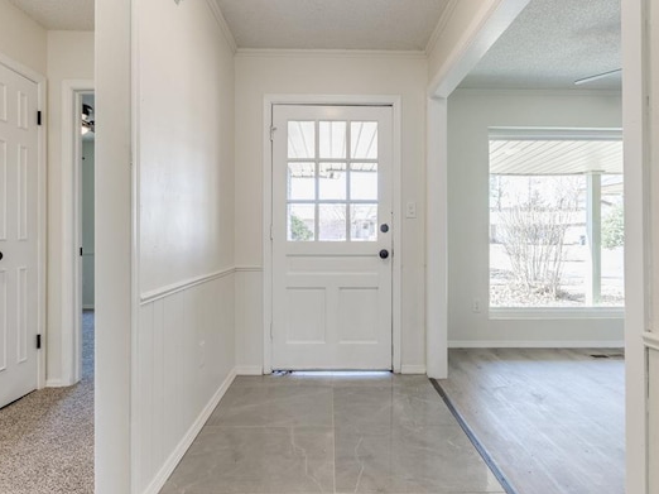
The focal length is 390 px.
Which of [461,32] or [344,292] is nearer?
[461,32]

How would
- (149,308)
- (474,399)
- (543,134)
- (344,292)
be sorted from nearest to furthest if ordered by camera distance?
1. (149,308)
2. (474,399)
3. (344,292)
4. (543,134)

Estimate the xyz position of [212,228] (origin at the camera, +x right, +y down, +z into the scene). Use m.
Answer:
(-0.71, -0.12, 2.36)

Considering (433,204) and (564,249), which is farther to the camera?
(564,249)

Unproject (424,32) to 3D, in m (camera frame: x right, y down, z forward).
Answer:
(0.64, -1.44, 2.55)

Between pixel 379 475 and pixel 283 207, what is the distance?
1830mm

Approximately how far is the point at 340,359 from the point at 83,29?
290cm

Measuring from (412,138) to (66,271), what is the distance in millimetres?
2606

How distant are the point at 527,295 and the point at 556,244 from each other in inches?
21.6

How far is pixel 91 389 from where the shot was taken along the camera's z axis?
2.56 m

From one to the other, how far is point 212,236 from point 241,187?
0.66m

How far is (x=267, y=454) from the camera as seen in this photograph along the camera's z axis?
1.84 meters

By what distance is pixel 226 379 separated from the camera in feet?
8.66

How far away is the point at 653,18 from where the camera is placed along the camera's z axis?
0.86 m

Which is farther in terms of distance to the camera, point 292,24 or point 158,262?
point 292,24

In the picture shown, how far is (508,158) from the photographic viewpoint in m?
3.65

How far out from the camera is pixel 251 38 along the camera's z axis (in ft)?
8.68

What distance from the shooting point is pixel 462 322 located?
11.8 feet

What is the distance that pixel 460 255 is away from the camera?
3570 mm

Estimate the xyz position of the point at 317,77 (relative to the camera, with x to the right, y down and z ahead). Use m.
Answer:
(-0.09, -1.26, 2.84)

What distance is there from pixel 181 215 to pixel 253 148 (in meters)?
1.20

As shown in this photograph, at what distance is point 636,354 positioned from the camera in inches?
37.0

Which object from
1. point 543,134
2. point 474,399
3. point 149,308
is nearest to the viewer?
point 149,308
